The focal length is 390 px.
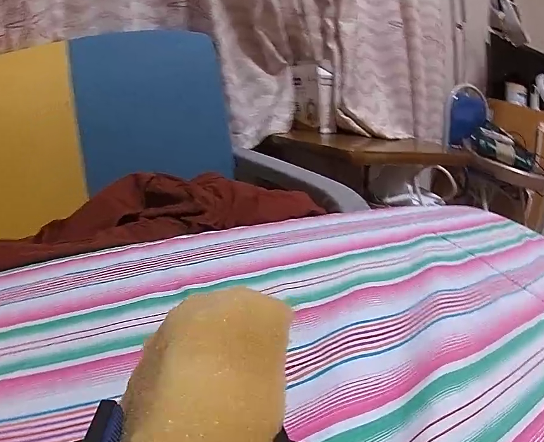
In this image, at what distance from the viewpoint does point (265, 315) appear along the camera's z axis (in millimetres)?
103

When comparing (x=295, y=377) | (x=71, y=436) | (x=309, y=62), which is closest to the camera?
(x=71, y=436)

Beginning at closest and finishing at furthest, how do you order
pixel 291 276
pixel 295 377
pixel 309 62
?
pixel 295 377
pixel 291 276
pixel 309 62

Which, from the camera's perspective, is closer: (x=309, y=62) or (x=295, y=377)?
(x=295, y=377)

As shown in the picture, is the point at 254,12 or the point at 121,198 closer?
the point at 121,198

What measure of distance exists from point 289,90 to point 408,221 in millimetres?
821

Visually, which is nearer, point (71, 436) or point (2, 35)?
point (71, 436)

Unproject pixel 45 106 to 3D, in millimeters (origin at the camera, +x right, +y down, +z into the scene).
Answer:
(-499, -295, 774)

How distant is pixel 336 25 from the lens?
3.696ft

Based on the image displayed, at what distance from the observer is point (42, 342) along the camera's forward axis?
0.763 ft

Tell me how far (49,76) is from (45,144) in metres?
0.177

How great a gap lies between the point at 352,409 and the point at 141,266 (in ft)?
0.790

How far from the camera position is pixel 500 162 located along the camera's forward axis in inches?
56.25

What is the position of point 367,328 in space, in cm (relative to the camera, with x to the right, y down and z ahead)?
(7.2, 7.5, 27.3)

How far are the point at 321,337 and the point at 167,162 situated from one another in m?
0.750

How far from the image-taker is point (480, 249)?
440 mm

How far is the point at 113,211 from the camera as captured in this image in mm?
521

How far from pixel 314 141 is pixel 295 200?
43.5cm

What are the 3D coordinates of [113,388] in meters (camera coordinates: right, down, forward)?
(-0.091, 0.097, 0.198)

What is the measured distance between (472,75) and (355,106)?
1.113m

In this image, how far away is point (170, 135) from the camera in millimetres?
920

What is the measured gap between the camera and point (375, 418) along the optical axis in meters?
0.188

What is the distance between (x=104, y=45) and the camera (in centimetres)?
84.8
